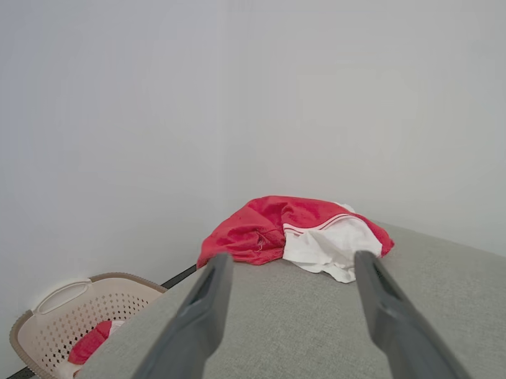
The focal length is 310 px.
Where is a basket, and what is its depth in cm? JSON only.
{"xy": [79, 316], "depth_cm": 60.5}
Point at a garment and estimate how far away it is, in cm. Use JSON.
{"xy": [297, 235], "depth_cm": 41.2}
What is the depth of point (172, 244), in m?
0.803
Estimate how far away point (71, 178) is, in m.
0.536
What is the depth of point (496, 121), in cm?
53.2
